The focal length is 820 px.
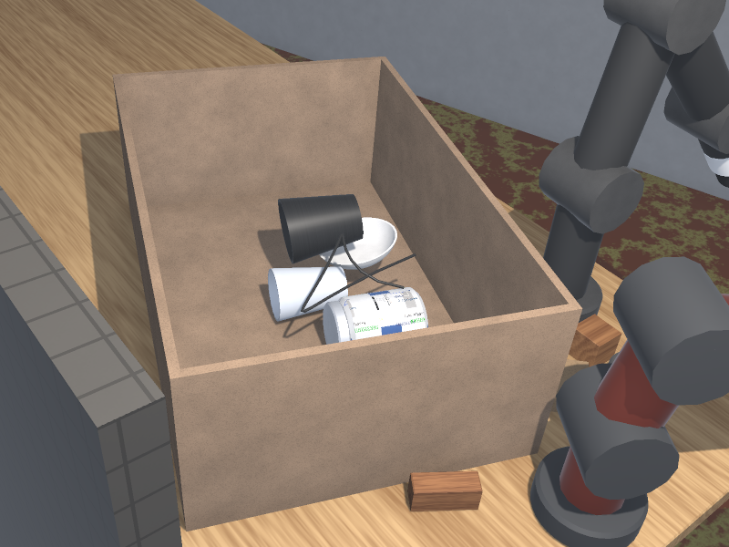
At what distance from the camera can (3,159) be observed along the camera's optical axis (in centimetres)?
135.2

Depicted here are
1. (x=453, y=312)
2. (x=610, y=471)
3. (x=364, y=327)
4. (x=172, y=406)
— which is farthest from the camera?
(x=453, y=312)

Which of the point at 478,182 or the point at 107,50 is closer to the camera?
the point at 478,182

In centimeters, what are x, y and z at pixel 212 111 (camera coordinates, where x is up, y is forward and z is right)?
(23.7, 120.7, -22.3)

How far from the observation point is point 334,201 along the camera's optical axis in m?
1.089

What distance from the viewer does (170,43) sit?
69.25 inches

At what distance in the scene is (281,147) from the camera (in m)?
1.280

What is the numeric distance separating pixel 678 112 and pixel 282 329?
61.1cm

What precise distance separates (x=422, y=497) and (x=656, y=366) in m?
0.293

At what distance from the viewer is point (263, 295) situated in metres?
1.125

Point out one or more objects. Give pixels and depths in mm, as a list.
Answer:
- cup (318,223): 1070 mm
- block (594,341): 1037 mm

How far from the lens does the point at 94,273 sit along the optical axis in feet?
3.742

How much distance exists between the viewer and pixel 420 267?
47.24 inches

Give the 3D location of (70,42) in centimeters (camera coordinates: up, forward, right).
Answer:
(48.5, 172.7, -61.7)

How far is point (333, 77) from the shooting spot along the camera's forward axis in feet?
4.050

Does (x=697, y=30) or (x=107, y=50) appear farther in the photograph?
(x=107, y=50)

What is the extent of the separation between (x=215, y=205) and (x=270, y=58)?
56.6 centimetres

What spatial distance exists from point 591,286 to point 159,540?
958 mm
